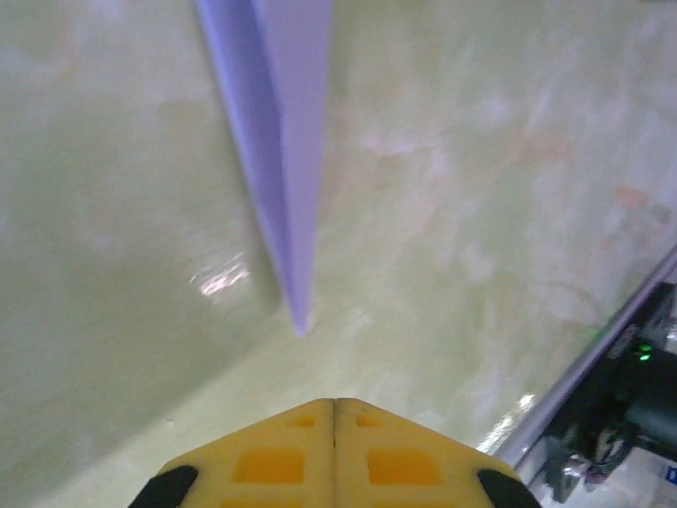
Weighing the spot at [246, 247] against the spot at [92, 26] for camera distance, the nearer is the spot at [92, 26].
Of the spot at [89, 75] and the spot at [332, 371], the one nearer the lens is the spot at [89, 75].
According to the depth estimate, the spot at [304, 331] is 11.5 cm from the camera.
